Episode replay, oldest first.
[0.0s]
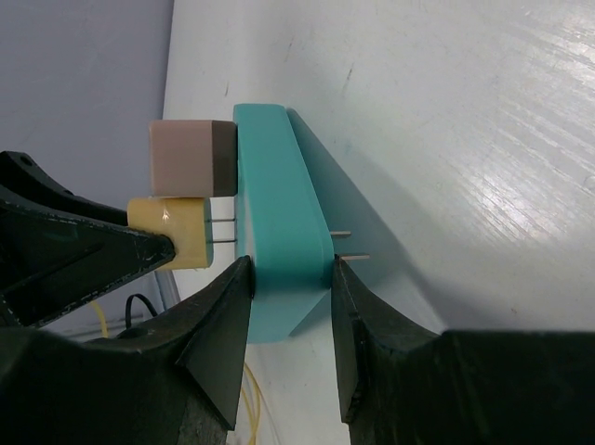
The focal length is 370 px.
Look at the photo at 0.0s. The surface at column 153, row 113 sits 53.1 cm from the camera.
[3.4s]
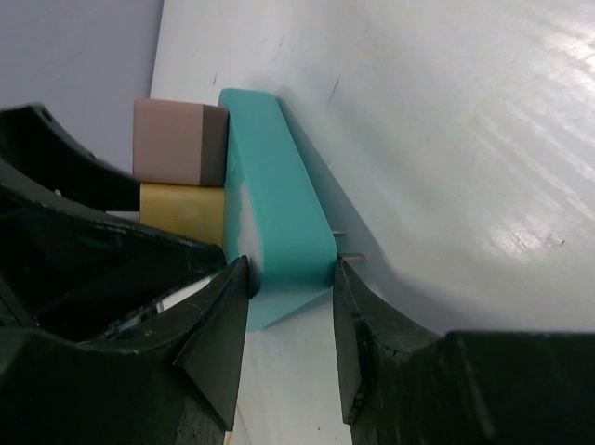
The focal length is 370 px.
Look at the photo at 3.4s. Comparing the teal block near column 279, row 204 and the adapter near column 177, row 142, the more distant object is the adapter.
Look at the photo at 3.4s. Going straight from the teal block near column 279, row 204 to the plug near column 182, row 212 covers 6.7 cm.
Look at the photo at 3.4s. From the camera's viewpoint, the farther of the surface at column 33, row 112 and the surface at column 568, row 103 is the surface at column 33, row 112.
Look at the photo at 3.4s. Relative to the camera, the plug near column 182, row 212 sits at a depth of 18.5 cm.
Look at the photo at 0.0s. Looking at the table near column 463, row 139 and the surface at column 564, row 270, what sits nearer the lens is the surface at column 564, row 270.
